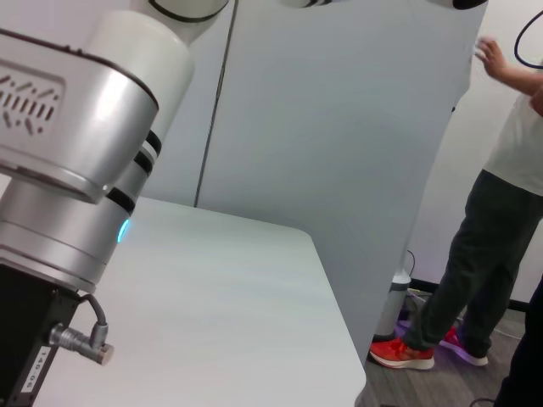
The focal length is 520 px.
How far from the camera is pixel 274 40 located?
30.24 inches

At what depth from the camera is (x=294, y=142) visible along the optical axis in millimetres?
821

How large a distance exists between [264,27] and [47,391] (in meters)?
0.58

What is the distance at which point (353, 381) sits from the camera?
0.46m

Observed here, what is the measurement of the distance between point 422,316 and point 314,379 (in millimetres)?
1579

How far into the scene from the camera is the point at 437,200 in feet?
8.16

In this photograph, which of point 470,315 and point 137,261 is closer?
point 137,261

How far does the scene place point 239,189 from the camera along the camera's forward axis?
0.84 m

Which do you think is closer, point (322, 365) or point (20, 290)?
point (20, 290)

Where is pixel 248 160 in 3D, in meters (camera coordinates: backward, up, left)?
(-0.823, 0.074, 0.029)

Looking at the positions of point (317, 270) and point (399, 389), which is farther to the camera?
point (399, 389)

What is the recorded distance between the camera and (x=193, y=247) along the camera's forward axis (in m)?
0.66

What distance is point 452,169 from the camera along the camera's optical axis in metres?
2.45

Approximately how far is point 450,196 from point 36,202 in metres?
2.46

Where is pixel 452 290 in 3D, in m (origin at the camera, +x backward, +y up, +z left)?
(-1.811, -0.291, -0.649)

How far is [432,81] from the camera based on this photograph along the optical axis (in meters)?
0.81

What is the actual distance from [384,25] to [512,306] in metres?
2.31

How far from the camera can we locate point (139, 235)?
650 mm

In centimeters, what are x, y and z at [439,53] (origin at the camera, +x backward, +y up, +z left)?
(-79.8, 23.5, -26.5)

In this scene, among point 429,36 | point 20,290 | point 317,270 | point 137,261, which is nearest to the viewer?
point 20,290

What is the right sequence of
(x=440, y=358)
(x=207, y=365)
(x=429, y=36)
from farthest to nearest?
(x=440, y=358)
(x=429, y=36)
(x=207, y=365)

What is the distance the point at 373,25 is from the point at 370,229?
0.33m

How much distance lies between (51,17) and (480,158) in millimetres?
2155
